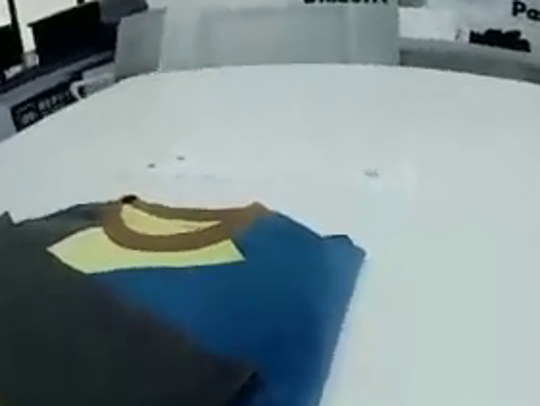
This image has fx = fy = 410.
Which one's further back, the surface at 31,216 or the surface at 233,49? surface at 233,49
What is the true 3D distance from the surface at 45,114 to the surface at 346,291? [centimetres] 225.3
Estimate the distance between the camera and the surface at 45,114. [centimetres] 198.2
how far away is the surface at 229,343 from the surface at 233,49
[centimetres] 104.8
Who is nearer to the camera, the surface at 481,139 or the surface at 346,291? surface at 346,291
what is distance of the surface at 229,343 to the camera
[centimetres] 19.5
